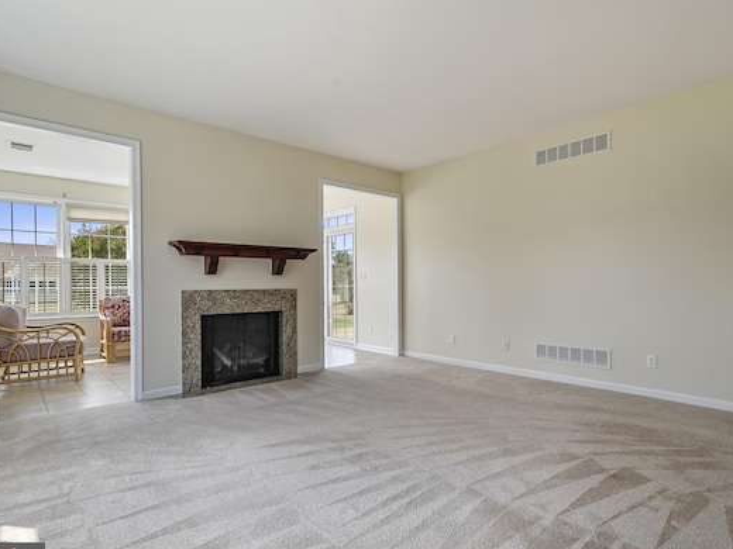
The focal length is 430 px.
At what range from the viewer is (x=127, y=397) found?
14.7ft

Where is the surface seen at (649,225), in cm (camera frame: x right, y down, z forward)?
(276, -47, 400)

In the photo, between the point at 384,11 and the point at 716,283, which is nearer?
the point at 384,11

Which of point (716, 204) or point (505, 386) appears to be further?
point (505, 386)

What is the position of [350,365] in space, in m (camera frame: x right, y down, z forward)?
(-0.21, 1.26, 5.96)

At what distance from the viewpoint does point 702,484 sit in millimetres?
2230

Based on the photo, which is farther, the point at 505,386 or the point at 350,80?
the point at 505,386

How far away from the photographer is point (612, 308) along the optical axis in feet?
14.0

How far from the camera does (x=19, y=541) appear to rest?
6.59ft

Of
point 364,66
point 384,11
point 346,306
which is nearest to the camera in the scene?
point 384,11

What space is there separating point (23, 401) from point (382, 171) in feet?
16.3

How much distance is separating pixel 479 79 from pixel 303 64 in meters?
1.47

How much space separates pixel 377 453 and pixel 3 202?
275 inches

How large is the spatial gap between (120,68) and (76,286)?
16.0 ft

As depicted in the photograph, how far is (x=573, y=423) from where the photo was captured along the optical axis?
3.31 m

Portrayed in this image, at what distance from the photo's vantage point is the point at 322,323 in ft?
18.7

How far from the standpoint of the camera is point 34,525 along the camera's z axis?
2133 mm

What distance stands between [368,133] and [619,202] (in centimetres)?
280

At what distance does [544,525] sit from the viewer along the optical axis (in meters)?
1.93

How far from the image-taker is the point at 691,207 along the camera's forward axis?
371cm

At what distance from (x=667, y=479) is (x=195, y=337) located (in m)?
4.26

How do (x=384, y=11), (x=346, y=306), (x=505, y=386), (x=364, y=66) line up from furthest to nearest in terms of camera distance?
1. (x=346, y=306)
2. (x=505, y=386)
3. (x=364, y=66)
4. (x=384, y=11)

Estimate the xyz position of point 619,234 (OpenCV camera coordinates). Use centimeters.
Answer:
(260, -41, 422)
